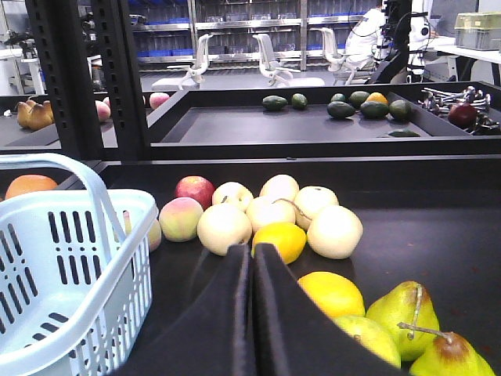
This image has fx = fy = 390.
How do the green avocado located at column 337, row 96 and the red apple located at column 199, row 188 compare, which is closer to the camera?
the red apple

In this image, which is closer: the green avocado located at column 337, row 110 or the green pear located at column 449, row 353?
the green pear

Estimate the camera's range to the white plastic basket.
about 0.535 m

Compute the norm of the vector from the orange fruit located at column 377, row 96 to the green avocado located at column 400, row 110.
about 0.123 m

